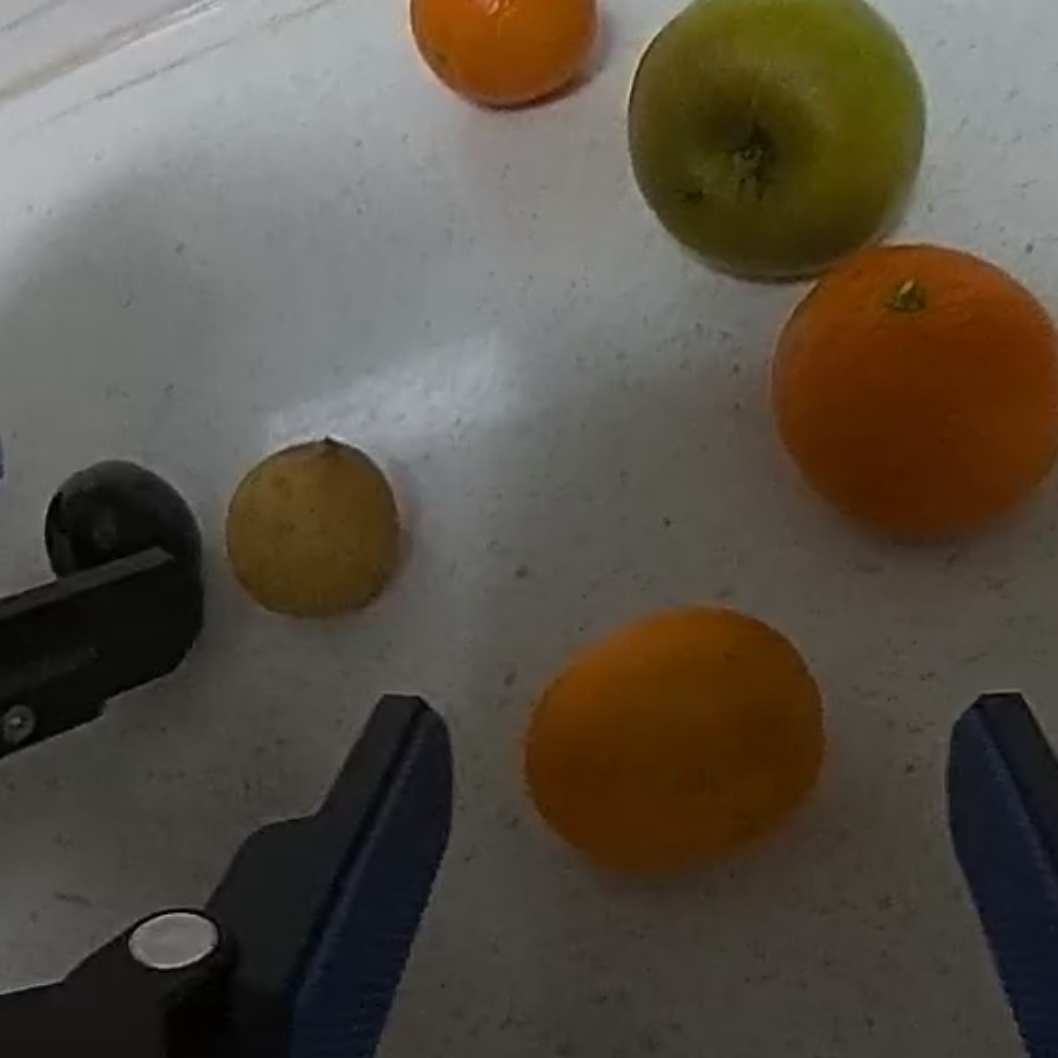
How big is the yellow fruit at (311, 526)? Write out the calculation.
Real size ≈ 2.5 cm
Edge pixels: (295, 446), (329, 616)
Apparent size = √((329 − 295)² + (616 − 446)²) = 173 px
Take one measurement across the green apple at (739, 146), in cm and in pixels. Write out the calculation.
Real size ≈ 4.7 cm
Edge pixels: (649, 201), (904, 47)
Apparent size = √((904 − 649)² + (201 − 47)²) = 298 px
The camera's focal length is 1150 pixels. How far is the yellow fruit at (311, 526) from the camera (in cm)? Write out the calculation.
Depth = focal length × real size / apparent size = 1150 × 2.5 / 173 = 16.6 cm
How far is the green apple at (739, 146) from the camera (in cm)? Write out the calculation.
Depth = focal length × real size / apparent size = 1150 × 4.7 / 298 = 18.1 cm
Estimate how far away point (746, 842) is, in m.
0.126
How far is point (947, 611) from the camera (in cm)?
15.4
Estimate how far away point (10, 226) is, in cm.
25.6
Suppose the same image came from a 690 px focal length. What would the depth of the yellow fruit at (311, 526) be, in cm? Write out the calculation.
Depth = focal length × real size / apparent size = 690 × 2.5 / 173 = 10.0 cm
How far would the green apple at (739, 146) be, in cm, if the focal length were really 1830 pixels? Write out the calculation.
Depth = focal length × real size / apparent size = 1830 × 4.7 / 298 = 28.9 cm
